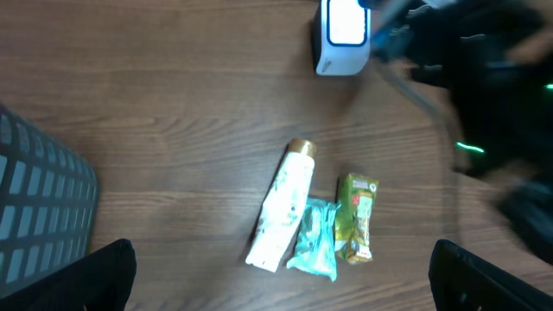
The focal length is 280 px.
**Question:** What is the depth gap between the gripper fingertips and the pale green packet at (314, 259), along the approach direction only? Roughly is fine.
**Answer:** 24 centimeters

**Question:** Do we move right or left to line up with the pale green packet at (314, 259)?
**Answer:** Right

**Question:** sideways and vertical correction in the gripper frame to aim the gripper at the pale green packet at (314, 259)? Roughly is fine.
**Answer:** Right 5 centimeters, down 26 centimeters

